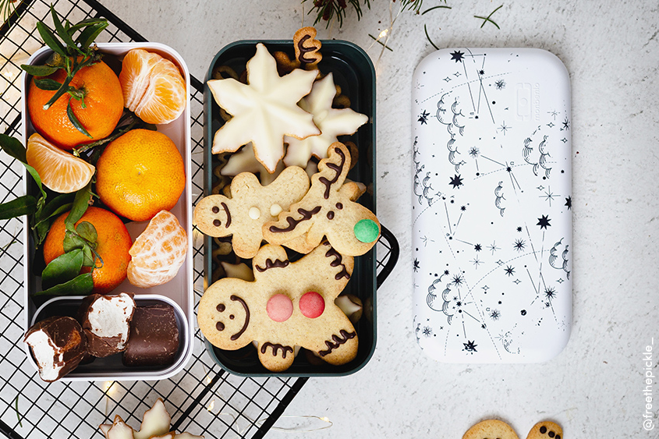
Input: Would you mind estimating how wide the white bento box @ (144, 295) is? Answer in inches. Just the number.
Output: 3.5
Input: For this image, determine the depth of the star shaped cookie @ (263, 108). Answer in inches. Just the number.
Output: 14.5
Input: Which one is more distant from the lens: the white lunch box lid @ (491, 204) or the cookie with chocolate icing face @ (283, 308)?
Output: white lunch box lid
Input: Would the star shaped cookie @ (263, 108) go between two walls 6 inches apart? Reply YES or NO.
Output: YES
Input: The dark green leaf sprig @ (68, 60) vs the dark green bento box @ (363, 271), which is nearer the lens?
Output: dark green leaf sprig
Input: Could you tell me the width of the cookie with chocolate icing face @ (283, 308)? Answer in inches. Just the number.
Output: 2.5
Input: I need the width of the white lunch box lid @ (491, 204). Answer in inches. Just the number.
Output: 3.8
